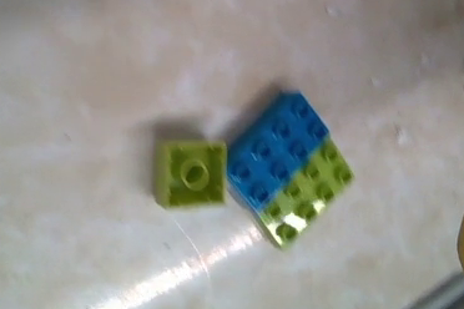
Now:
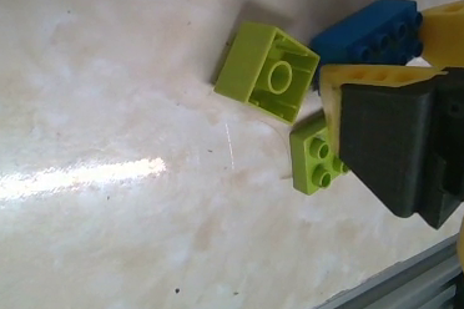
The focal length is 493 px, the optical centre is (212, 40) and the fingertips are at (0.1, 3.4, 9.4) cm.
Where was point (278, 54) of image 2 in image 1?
[183, 156]
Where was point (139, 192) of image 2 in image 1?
[115, 301]
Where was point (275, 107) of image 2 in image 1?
[202, 196]
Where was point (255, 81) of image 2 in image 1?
[168, 186]
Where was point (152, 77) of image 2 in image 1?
[92, 212]
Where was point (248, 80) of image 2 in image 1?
[162, 188]
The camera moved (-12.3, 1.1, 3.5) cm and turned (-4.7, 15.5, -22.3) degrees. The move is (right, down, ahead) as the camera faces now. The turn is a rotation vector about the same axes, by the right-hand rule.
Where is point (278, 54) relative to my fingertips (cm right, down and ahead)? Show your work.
In image 1: (183, 156)
Lens distortion: small
Corrected for the turn = (183, 156) rotated by (4.7, -15.5, 22.3) degrees = (11, 74)
Parallax in x = 11 - 278 = -267 px
Pixels from centre = 11 - 212 = -201 px
Depth = (focal length * move right - pixels from centre * move ahead) / parallax = (493 * (-12.3) - (-201) * 3.5) / (-267) = (-6063.9 - (-703.5)) / (-267) = -5360.4 / (-267) = 20.1 cm
Right of the camera = (x - centre x) * depth / focal length = (278 - 212) * 20.1 / 493 = 2.7 cm
Down from the camera = (y - centre y) * depth / focal length = (54 - 40) * 20.1 / 493 = 0.6 cm
From the fingertips = (right, down, depth) - fingertips = (2.7, 0.6, 20.1) - (0.1, 3.4, 9.4) = (2.6, -2.8, 10.7) cm
Between the fingers? no
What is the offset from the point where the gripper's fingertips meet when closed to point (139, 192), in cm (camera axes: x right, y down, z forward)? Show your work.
In image 1: (115, 301)
Lens distortion: small
Corrected for the turn = (115, 301) rotated by (4.7, -15.5, 22.3) degrees = (-122, 193)
Parallax in x = -122 - 139 = -261 px
Pixels from centre = -122 - 212 = -334 px
Depth = (focal length * move right - pixels from centre * move ahead) / parallax = (493 * (-12.3) - (-334) * 3.5) / (-261) = (-6063.9 - (-1169)) / (-261) = -4894.9 / (-261) = 18.8 cm
Right of the camera = (x - centre x) * depth / focal length = (139 - 212) * 18.8 / 493 = -2.8 cm
Down from the camera = (y - centre y) * depth / focal length = (192 - 40) * 18.8 / 493 = 5.8 cm
From the fingertips = (right, down, depth) - fingertips = (-2.8, 5.8, 18.8) - (0.1, 3.4, 9.4) = (-2.9, 2.4, 9.4) cm
Between the fingers? no
